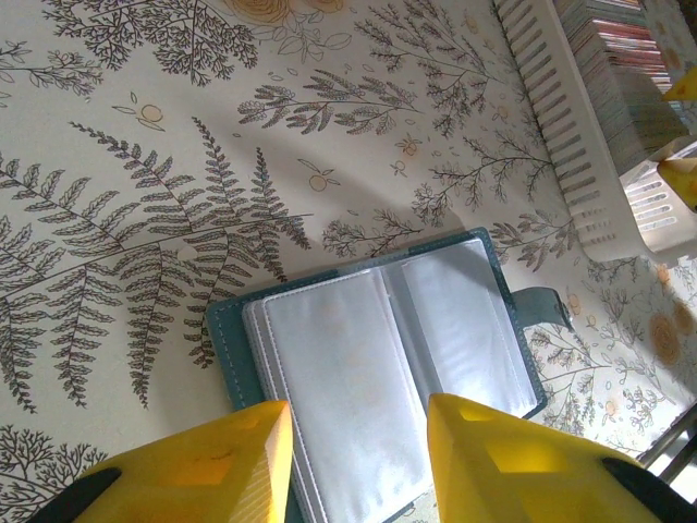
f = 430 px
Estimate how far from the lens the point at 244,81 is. 190 millimetres.
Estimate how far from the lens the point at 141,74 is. 167 millimetres.
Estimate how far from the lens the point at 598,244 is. 277 millimetres.
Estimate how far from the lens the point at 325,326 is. 166 millimetres.
